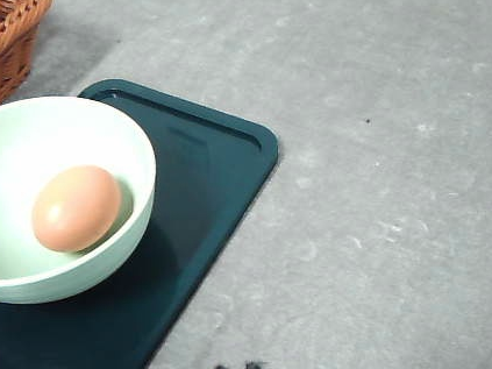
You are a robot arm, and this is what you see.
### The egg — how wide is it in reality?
1.8 inches

